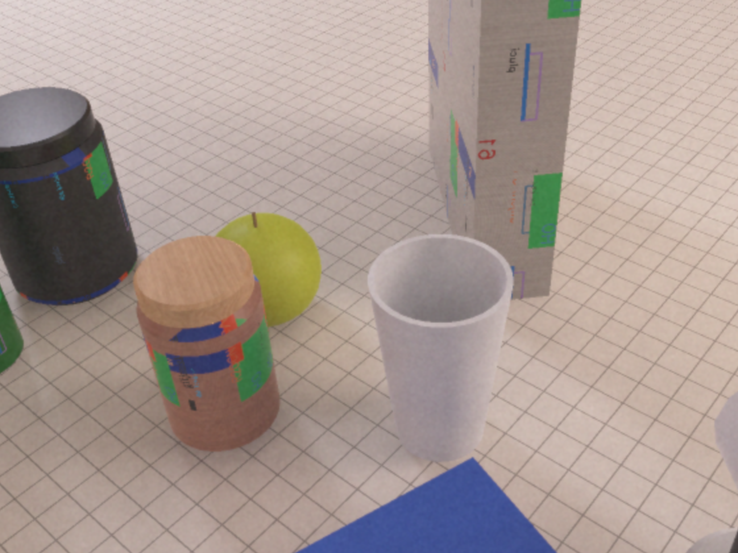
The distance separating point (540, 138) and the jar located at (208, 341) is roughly 21.6cm.
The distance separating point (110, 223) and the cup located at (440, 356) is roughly 26.8cm.
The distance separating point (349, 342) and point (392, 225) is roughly 12.5cm.
